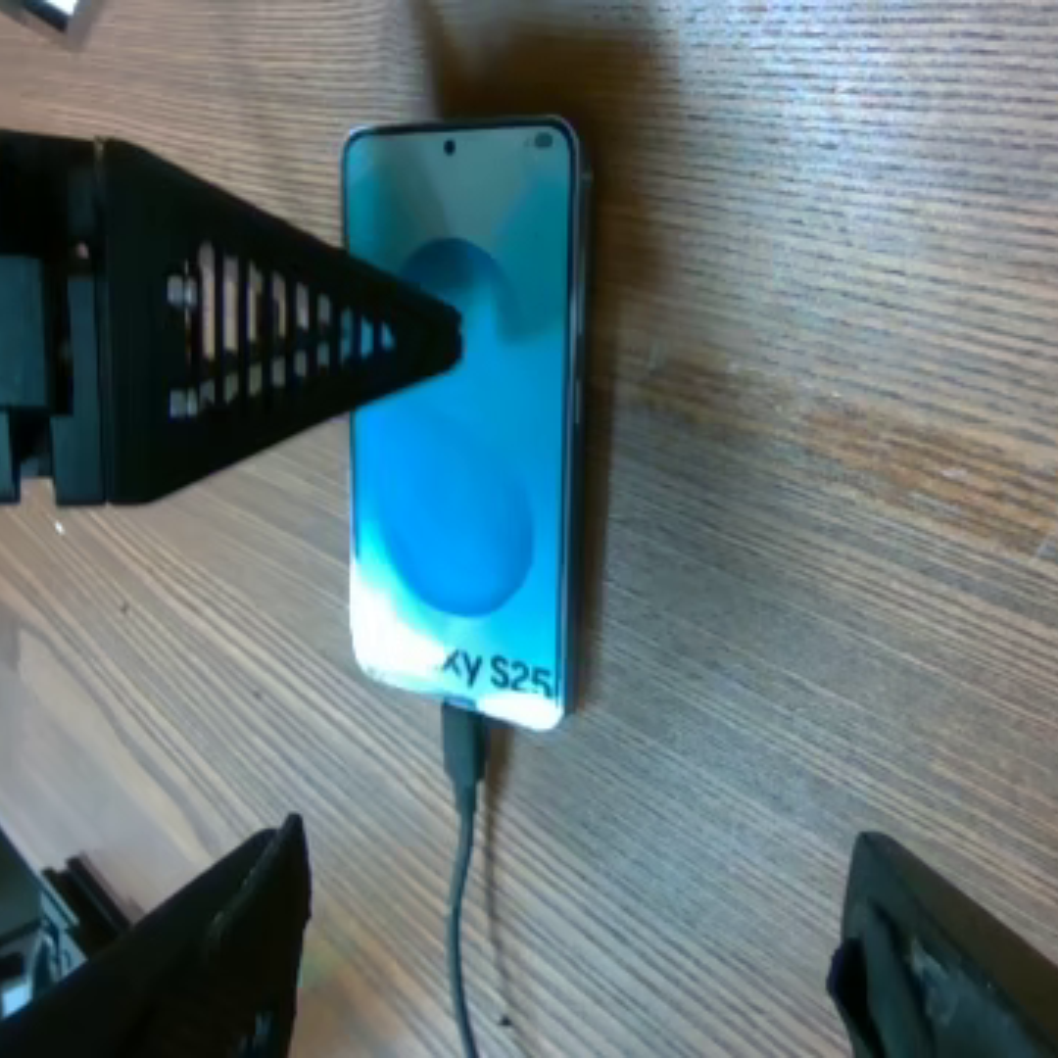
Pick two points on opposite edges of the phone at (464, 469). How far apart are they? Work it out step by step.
Real size ~ 14.3 cm
Endpoints: (464, 124), (464, 703)
Apparent size = 703 - 124 = 579 px
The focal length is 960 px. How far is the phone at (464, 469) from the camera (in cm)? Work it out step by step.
Depth = focal length * real size / apparent size = 960 * 14.3 / 579 = 23.7 cm
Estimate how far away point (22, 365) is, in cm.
16.2
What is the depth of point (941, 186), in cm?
16.5
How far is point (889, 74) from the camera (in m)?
0.167
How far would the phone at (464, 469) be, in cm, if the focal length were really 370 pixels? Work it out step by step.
Depth = focal length * real size / apparent size = 370 * 14.3 / 579 = 9.1 cm
